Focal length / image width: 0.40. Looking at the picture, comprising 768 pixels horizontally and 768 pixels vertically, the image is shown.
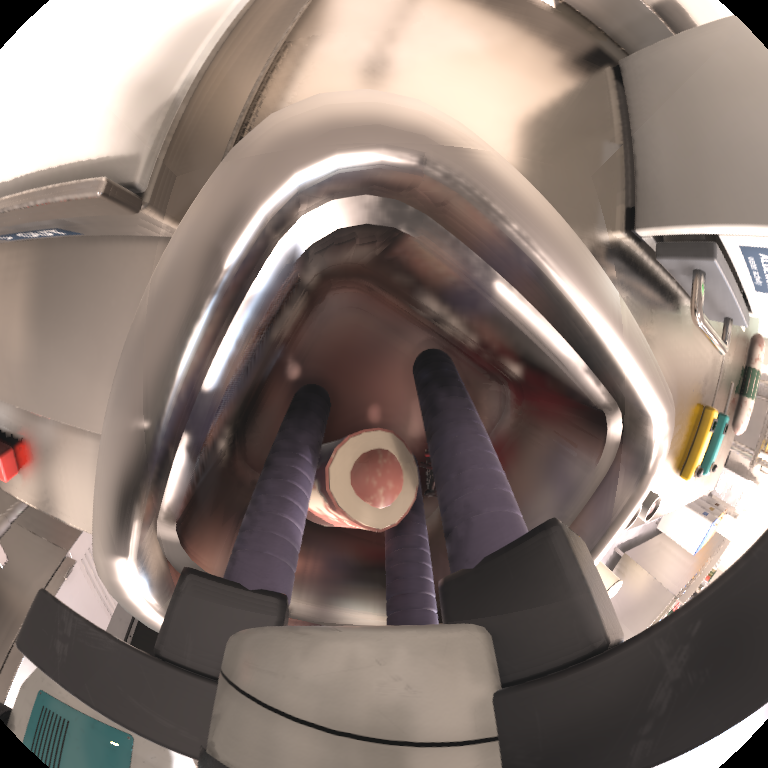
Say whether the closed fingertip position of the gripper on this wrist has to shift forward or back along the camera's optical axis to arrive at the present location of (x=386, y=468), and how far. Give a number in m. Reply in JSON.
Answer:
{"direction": "back", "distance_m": 0.034}

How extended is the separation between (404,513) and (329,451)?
0.118ft

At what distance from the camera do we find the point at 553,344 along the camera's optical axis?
0.085 meters

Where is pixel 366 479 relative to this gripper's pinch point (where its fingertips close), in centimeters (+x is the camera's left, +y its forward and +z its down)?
(0.5, -4.1, 2.2)

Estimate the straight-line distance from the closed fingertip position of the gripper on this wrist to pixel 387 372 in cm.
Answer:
2.1

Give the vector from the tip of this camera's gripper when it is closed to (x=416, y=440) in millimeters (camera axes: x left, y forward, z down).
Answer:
(-19, 28, 21)

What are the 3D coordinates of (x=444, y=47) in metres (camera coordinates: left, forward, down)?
(-0.039, 0.108, -0.217)

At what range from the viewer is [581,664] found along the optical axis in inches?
0.74

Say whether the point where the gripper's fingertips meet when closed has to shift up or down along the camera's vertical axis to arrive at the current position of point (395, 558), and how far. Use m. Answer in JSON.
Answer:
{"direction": "down", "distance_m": 0.051}

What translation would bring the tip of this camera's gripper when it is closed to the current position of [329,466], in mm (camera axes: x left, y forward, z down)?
(16, -46, 16)

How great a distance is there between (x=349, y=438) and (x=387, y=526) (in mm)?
34

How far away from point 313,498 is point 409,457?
39mm

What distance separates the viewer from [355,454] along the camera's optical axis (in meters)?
0.102

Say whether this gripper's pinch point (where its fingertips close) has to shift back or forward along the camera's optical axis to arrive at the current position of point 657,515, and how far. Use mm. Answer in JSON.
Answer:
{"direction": "forward", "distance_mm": 178}

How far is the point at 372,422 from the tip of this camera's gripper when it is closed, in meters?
0.022

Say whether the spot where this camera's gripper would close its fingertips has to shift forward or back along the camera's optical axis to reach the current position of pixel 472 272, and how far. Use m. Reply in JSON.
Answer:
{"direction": "back", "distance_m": 0.067}

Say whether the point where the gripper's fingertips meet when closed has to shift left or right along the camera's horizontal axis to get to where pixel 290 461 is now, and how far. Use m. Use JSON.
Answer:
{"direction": "left", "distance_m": 0.027}

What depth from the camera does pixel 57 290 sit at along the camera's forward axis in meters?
0.095

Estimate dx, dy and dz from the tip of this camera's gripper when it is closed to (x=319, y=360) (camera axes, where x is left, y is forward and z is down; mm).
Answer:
(30, 5, -21)

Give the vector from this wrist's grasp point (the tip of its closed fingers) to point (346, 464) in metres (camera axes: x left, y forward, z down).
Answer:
(0.011, -0.043, 0.016)
